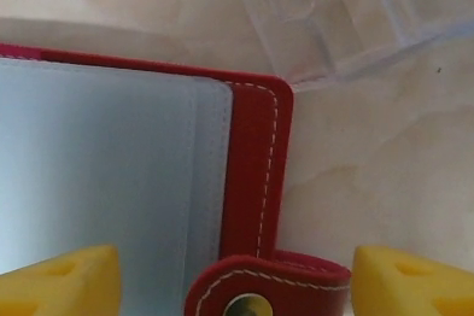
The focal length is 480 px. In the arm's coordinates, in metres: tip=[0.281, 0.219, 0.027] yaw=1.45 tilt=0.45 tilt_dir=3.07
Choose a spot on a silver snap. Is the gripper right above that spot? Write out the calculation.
Silver snap: pixel (249, 314)
Where the gripper would land: (237, 268)
Error right in the image: about 0.002 m
Error up in the image: about -0.008 m
Image right, in the arm's axes = (cos(yaw), sin(yaw)) = (cos(1.45), sin(1.45)) = (0.121, 0.993)
Image up, in the arm's axes = (-sin(yaw), cos(yaw)) = (-0.993, 0.121)
Move = error right * image right + error up * image up = 0.002 * (0.121, 0.993) + (-0.008) * (-0.993, 0.121) = (0.008, 0.001) m
Goal = tip + move = (0.281, 0.219) + (0.008, 0.001) = (0.289, 0.220) m
Length of the move = sqrt(0.008^2 + 0.001^2) = 0.008 m
Lined up (within 0.02 m)? 0.008 < 0.02, so yes
